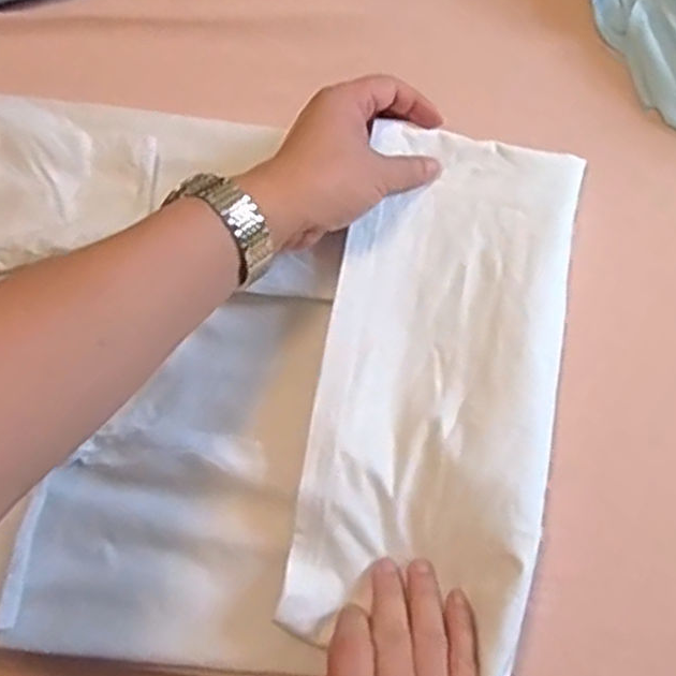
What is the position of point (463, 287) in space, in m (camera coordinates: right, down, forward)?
(0.082, -0.034, 0.536)

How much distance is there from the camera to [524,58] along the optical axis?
587 millimetres

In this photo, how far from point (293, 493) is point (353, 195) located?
0.184 metres

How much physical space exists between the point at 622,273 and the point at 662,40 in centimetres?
16.5

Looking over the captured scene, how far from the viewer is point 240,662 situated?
0.519 metres

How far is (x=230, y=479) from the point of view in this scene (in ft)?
1.777

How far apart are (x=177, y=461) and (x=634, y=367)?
0.305 meters

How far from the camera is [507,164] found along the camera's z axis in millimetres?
550

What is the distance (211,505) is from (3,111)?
0.310 m

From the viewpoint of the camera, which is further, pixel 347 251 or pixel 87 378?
pixel 347 251

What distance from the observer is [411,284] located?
21.29 inches

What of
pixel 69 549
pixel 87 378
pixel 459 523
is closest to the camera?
pixel 87 378

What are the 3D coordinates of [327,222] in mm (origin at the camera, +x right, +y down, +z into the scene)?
(-4, -70, 506)

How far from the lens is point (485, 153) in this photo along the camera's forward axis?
1.819 feet

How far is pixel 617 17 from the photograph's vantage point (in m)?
0.567

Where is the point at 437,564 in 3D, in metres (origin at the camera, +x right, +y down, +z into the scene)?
(0.061, 0.132, 0.508)

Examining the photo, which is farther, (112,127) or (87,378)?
(112,127)

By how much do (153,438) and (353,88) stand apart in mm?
250

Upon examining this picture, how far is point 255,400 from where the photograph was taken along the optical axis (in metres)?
0.555

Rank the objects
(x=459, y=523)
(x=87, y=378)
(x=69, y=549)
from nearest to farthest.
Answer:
(x=87, y=378) < (x=459, y=523) < (x=69, y=549)

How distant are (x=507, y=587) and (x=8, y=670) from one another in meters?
0.301

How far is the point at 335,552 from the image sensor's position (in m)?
0.515

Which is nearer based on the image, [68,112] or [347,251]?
[347,251]
